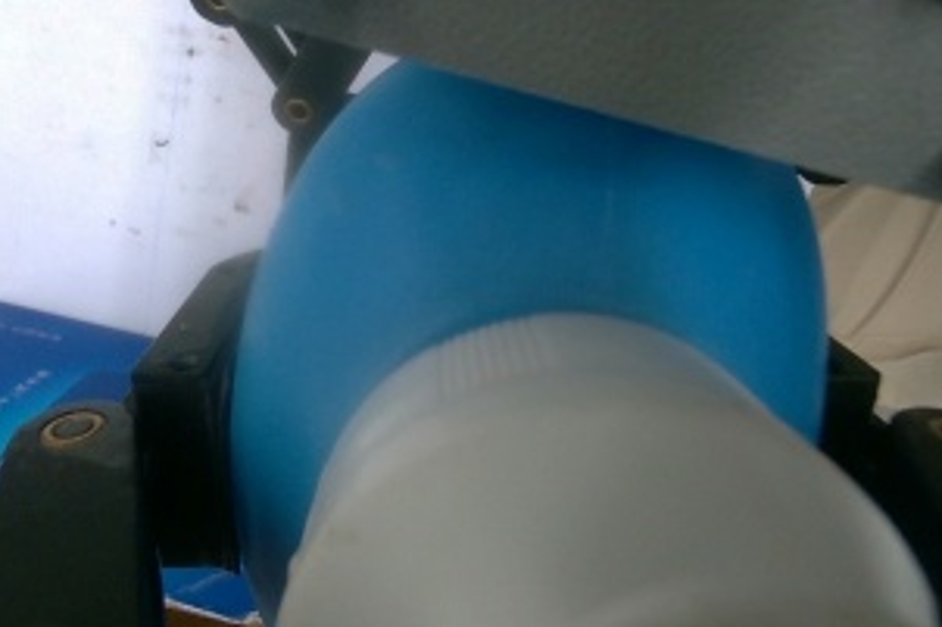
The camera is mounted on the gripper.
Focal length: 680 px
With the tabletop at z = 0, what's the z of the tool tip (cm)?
21.4
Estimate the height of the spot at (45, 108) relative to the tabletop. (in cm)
0.0
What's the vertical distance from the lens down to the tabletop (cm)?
32.2
